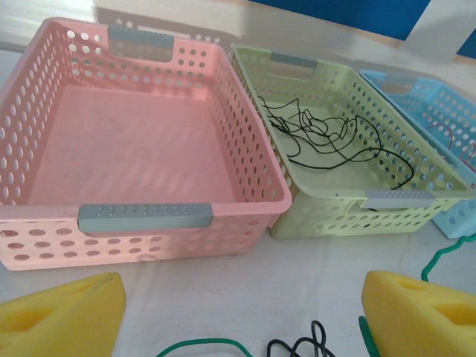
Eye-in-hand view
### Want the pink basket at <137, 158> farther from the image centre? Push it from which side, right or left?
right

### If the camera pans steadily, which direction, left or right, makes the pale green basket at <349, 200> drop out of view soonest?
left

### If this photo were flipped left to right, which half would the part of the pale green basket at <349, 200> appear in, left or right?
left

